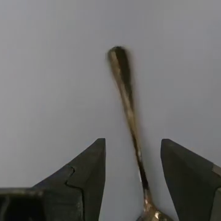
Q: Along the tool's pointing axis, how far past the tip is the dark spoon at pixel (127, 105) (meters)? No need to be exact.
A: 0.04 m
